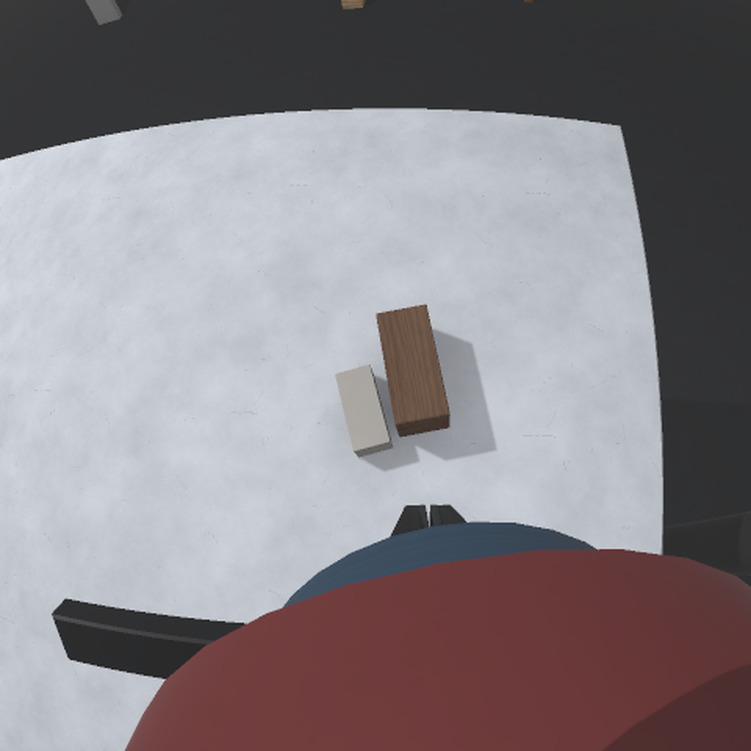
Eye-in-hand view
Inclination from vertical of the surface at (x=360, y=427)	90 degrees
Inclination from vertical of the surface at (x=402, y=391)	90 degrees
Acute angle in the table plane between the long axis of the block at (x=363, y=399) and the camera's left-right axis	76 degrees
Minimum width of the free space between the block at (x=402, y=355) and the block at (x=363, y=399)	0.3 inches
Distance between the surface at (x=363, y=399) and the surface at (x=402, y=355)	1.8 inches
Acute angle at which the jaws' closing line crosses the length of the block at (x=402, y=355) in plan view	81 degrees
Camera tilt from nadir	21 degrees
